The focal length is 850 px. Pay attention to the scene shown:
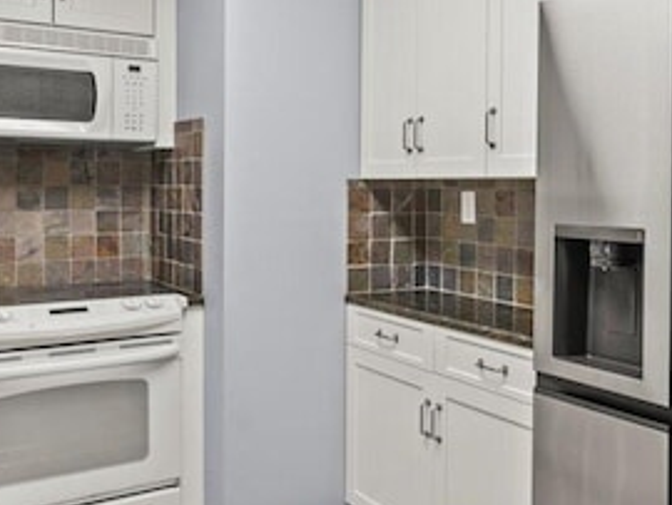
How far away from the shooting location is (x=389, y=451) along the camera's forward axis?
9.68 ft

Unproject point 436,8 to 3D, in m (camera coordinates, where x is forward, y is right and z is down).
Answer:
(2.74, 0.33, -0.81)

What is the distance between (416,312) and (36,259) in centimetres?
158

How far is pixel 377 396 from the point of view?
3013mm

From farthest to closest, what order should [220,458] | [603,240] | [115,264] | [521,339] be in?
[115,264] → [220,458] → [521,339] → [603,240]

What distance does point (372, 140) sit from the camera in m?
3.08

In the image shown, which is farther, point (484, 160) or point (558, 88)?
point (484, 160)

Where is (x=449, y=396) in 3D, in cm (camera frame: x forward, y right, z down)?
(264, 35, 43)

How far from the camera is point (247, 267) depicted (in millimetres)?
2947

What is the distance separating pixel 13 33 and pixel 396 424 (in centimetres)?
190

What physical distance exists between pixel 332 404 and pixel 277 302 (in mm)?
453

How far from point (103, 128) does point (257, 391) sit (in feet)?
3.65

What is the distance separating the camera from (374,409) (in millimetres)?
3029

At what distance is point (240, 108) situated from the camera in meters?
2.89

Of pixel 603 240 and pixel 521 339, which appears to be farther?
pixel 521 339

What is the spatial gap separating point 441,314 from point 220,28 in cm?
123

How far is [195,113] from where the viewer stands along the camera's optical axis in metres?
3.12

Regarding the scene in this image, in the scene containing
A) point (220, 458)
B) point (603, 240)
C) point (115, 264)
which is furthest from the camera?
point (115, 264)

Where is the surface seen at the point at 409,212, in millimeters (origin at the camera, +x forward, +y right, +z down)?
(3376, 294, -164)

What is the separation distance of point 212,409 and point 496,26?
1.62 meters

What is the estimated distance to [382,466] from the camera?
3.00 m

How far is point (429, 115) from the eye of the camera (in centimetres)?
278

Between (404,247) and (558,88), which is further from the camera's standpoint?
(404,247)
